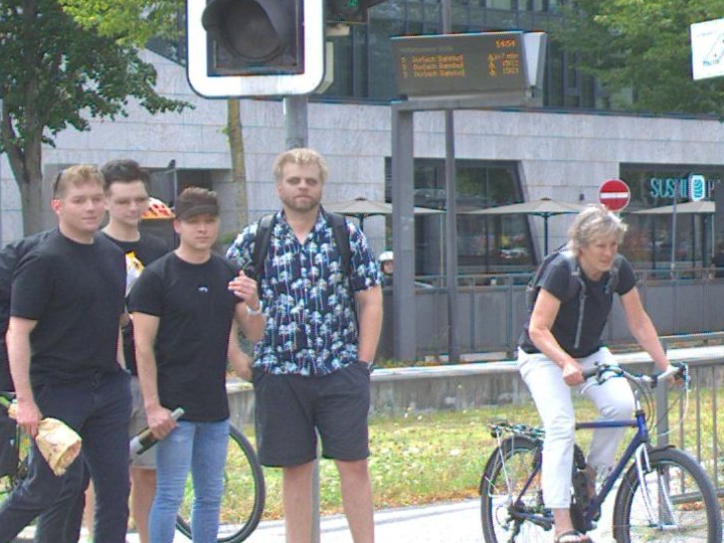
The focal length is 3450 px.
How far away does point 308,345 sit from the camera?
1465 cm

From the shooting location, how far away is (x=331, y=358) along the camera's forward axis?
14624 mm

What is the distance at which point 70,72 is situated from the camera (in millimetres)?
48703

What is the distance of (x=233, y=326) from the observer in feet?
46.3

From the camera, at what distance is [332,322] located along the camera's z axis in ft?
48.0

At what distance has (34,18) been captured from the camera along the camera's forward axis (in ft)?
167
